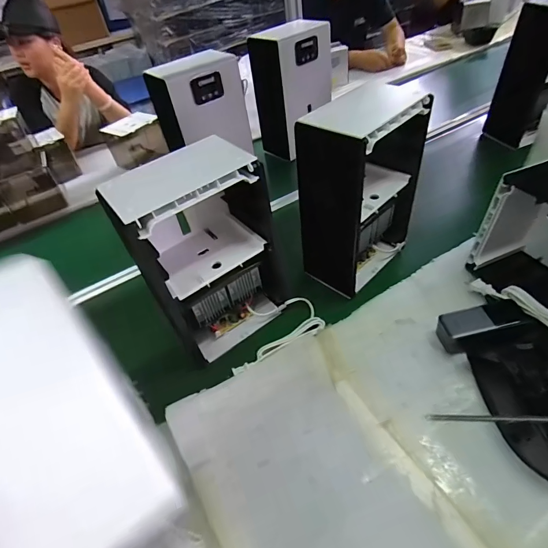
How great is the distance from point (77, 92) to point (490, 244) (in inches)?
55.86

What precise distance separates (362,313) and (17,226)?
42.63 inches

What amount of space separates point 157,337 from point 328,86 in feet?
3.142

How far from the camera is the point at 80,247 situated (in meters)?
1.289

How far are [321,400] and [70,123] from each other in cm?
141.5

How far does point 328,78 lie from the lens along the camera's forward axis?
3.712ft

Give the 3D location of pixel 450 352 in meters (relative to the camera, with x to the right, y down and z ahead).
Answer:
(0.305, 0.137, 0.616)

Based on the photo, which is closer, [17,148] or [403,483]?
[403,483]

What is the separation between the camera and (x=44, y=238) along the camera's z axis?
1.221 m

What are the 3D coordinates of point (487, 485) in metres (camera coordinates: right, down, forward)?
(0.291, 0.289, 0.485)

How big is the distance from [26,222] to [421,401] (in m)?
1.226

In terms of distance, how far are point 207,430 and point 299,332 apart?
24.1 cm

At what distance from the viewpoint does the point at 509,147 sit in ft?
3.988

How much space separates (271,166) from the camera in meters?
1.324

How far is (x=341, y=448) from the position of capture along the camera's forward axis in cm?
52.3

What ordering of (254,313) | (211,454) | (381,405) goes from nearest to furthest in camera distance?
(211,454) → (381,405) → (254,313)

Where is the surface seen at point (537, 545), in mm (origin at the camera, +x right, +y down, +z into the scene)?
(325, 334, 438)

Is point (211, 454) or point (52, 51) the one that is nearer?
point (211, 454)

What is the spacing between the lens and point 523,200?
28.45 inches

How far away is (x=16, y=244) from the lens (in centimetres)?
117.4

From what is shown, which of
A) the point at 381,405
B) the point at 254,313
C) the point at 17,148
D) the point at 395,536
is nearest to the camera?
the point at 395,536

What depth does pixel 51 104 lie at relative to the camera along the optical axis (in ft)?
4.784

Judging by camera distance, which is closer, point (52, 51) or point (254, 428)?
point (254, 428)
